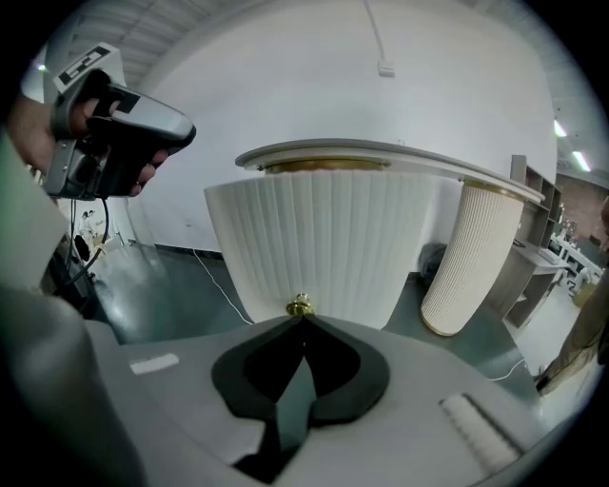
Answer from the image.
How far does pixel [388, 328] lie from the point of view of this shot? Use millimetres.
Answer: 672mm
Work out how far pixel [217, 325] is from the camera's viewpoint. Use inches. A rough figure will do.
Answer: 29in
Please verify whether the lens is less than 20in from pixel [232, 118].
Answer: no
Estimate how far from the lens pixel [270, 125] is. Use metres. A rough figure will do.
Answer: 0.71m
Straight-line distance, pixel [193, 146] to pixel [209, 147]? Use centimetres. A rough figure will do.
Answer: 20cm
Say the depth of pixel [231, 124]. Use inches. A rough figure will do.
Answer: 29in
